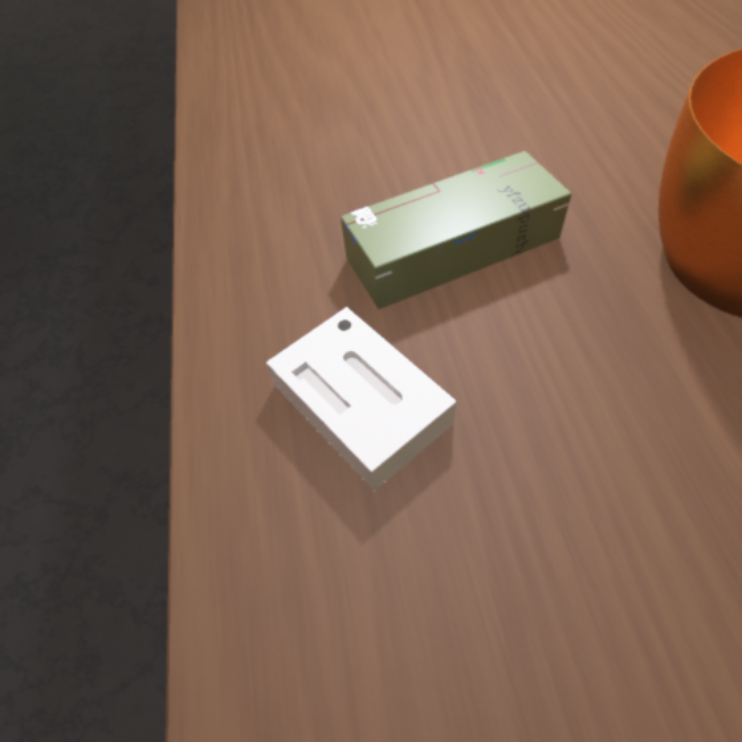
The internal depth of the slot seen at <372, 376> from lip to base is 0.8 cm.
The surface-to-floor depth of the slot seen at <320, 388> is 0.8 cm.
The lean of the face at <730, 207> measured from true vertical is 2°.
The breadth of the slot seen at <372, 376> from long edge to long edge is 1.0 cm.
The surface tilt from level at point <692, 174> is 88°.
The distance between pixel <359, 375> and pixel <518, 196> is 17.9 cm.
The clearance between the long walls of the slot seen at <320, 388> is 1.2 cm.
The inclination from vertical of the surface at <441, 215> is 90°.
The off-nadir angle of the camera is 35°.
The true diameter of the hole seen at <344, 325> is 1.0 cm.
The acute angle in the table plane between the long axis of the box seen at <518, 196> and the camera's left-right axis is 25°.
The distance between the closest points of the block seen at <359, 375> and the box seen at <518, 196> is 2.7 cm.
